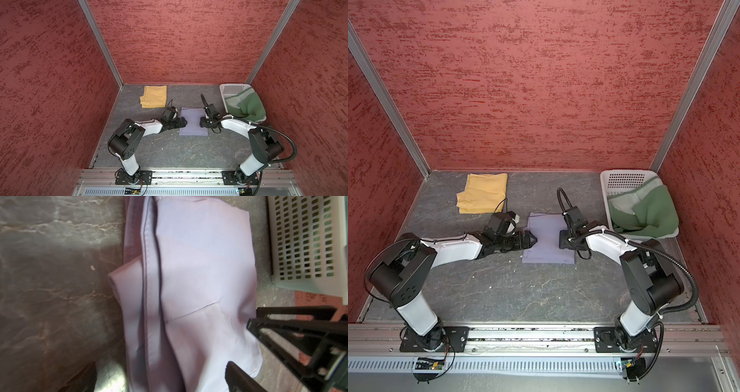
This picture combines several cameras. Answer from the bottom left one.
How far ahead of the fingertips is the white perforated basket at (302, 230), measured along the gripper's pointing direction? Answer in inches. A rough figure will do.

9 in

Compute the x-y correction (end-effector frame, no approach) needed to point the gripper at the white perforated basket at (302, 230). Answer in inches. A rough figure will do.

11 in right / 3 in up

